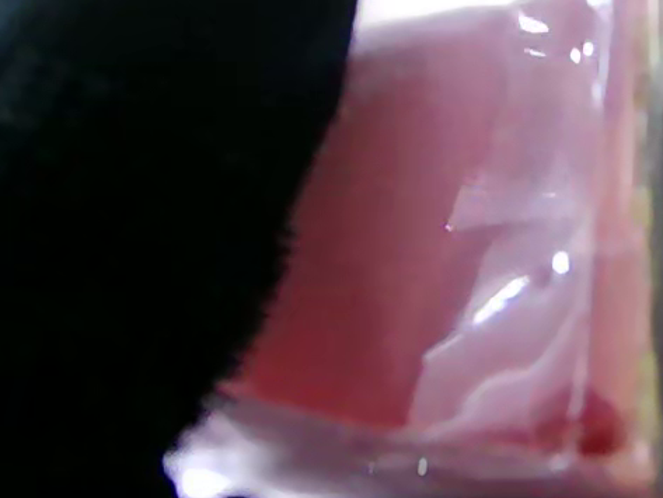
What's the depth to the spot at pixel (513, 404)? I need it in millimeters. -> Its depth is about 67 millimeters.
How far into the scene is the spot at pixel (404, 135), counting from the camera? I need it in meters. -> Looks like 0.087 meters.
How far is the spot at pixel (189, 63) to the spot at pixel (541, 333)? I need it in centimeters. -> Estimated: 3.8 centimeters.
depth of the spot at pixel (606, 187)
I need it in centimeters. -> Roughly 7.2 centimeters from the viewpoint.
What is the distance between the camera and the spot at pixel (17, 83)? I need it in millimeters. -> About 60 millimeters from the camera.
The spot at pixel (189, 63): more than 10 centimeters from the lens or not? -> Nope.
